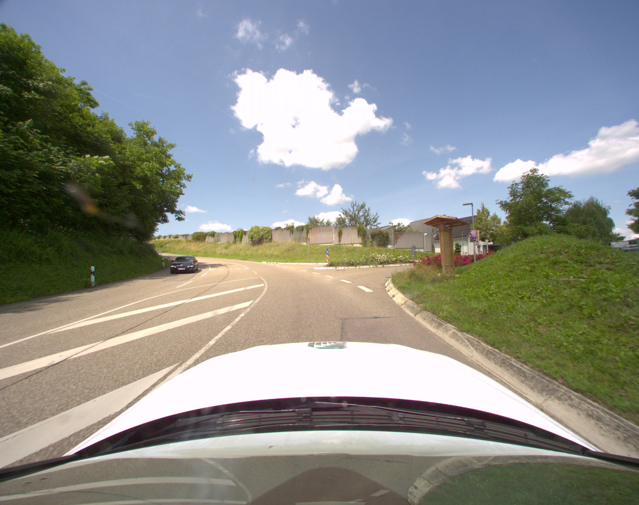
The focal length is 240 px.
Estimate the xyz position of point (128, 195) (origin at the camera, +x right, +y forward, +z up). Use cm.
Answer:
(-1538, 1880, 428)

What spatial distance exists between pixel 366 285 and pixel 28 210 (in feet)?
57.7

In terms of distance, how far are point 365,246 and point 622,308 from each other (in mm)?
34272

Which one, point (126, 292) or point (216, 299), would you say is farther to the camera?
point (126, 292)

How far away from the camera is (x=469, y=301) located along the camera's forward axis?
5270 millimetres

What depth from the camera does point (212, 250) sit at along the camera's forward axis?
6705 cm

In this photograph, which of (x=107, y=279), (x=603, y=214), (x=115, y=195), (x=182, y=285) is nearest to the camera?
(x=182, y=285)

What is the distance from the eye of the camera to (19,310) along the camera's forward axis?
297 inches

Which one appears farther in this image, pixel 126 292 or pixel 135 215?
pixel 135 215

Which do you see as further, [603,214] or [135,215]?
[603,214]

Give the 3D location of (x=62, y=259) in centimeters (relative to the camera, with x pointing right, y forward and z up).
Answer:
(-1409, 1290, -43)

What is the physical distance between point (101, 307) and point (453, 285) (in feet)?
36.6

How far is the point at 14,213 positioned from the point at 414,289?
18217 millimetres

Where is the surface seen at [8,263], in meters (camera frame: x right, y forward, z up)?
(-13.41, 10.16, -0.50)

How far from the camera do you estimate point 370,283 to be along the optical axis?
10948 mm

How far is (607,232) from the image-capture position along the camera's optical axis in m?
53.9

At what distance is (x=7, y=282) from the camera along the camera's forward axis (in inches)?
368

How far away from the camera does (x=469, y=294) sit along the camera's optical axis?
609cm

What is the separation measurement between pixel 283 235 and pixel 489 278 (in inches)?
1742

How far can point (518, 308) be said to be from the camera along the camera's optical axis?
4.63 metres

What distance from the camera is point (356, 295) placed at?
26.8ft

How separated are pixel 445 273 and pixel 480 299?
4.08 meters

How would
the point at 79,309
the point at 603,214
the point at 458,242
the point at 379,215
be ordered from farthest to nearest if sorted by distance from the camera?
the point at 603,214, the point at 458,242, the point at 379,215, the point at 79,309
